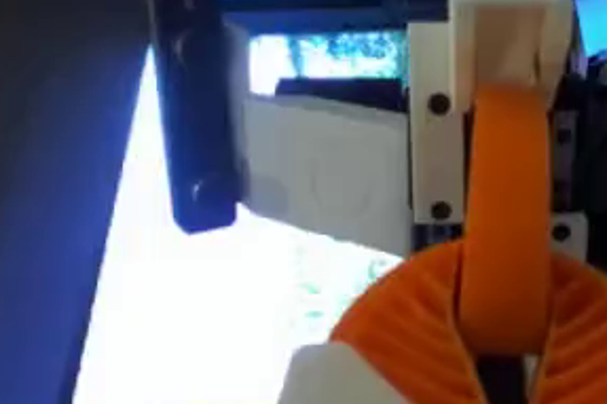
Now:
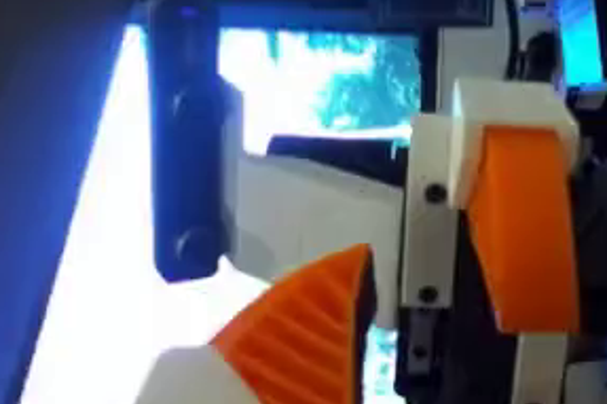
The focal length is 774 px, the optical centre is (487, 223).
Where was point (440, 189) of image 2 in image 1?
[443, 97]
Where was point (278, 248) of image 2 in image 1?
[292, 186]
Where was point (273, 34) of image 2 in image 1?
[293, 43]
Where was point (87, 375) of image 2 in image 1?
[133, 382]
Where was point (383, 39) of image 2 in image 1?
[402, 34]
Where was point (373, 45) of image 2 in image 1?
[394, 49]
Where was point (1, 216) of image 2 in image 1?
[41, 232]
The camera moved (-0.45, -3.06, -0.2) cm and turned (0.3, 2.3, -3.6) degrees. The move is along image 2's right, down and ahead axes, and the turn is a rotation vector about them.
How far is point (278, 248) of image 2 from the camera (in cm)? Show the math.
Same point in image 1: (292, 186)
Lens distortion: small
Corrected for the turn = (292, 186) rotated by (-0.3, -2.3, 3.6) degrees = (261, 176)
Parallax in y = 176 - 248 = -72 px
Pixels from centre = 176 - 223 = -47 px
Depth = (focal length * move down - pixels from centre * move ahead) / parallax = (774 * (-3.06) - (-47) * (-0.2)) / (-72) = (-2368.44 - 9.4) / (-72) = -2377.84 / (-72) = 33.0 cm
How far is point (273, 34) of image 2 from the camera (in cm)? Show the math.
Same point in image 1: (293, 43)
Lens distortion: small
Corrected for the turn = (293, 43) rotated by (-0.3, -2.3, 3.6) degrees = (272, 32)
Parallax in y = 32 - 34 = -2 px, too small to triangulate
Estimated depth ≈ 327.0 cm
